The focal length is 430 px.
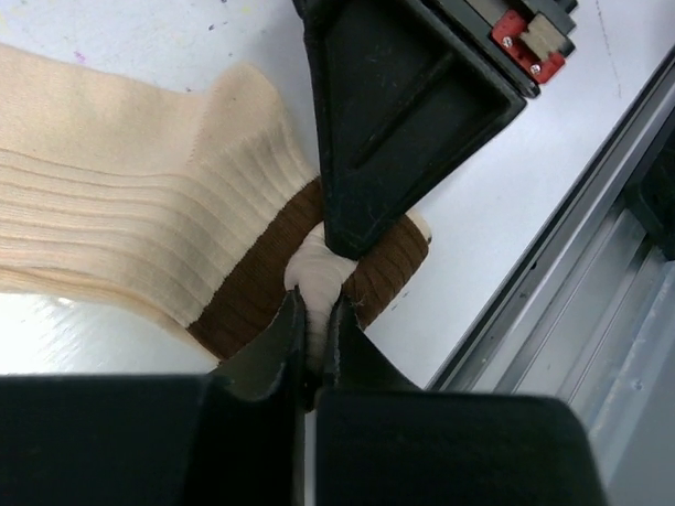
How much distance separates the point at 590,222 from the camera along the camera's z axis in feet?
0.787

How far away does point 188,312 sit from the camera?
5.78 inches

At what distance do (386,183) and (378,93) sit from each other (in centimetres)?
2.8

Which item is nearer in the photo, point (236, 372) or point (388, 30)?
point (236, 372)

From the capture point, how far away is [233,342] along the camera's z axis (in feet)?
0.492

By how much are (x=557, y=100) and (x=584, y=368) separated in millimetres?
154

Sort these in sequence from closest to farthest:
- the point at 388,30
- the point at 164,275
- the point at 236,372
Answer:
the point at 236,372 < the point at 388,30 < the point at 164,275

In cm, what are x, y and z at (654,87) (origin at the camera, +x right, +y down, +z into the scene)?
(22.1, -11.5, 29.6)

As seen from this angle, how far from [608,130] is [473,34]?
8.25 inches

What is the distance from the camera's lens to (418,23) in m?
0.113

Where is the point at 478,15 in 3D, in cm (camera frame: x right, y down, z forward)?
(3.5, -6.0, 10.7)

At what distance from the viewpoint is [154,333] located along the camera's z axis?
0.148m

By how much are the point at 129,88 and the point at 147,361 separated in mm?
100

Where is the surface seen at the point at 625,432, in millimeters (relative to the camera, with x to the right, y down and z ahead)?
(144, 90, 212)

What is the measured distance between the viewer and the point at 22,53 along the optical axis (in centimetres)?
14.9

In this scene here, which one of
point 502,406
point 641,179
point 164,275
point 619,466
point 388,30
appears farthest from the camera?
point 641,179

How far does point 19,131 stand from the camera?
14.4cm

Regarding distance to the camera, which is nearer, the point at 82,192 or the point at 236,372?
the point at 236,372

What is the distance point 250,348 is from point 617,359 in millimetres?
212

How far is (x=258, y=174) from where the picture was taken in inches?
6.51

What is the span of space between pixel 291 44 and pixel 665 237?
0.237 m

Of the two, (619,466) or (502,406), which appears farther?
(619,466)

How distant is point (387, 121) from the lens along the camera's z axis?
0.422ft
